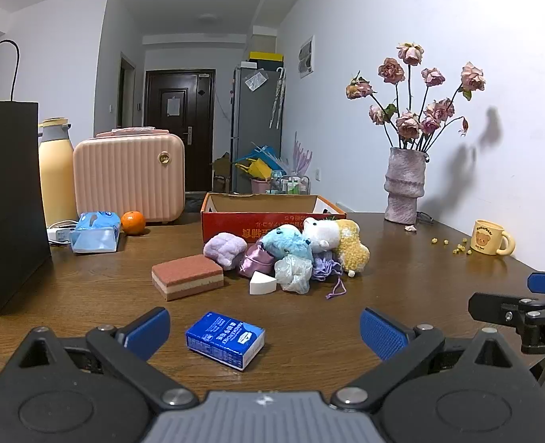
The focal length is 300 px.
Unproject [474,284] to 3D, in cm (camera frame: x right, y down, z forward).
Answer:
(40.8, 12.1, 49.3)

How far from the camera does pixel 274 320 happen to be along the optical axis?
382 millimetres

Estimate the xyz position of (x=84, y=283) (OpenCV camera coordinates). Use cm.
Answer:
(-31.5, 10.1, 42.3)

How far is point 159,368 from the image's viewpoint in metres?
0.275

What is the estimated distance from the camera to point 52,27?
6.379ft

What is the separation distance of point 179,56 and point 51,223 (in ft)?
15.241

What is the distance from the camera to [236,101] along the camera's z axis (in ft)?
10.190

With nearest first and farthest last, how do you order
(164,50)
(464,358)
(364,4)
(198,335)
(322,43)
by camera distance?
(464,358) → (198,335) → (364,4) → (322,43) → (164,50)

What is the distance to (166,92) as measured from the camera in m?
4.462

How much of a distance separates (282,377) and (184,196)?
0.592 metres

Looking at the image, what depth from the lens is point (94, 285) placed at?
421 mm

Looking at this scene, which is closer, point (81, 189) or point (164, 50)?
point (81, 189)

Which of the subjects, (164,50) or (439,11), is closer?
(439,11)

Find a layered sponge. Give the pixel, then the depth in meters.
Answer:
[188,276], 0.421 meters

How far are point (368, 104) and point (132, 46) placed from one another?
11.826ft

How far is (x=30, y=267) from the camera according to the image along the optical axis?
0.416 m

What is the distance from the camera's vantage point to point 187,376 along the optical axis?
10.64 inches

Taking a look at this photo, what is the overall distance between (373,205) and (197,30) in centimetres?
404.3
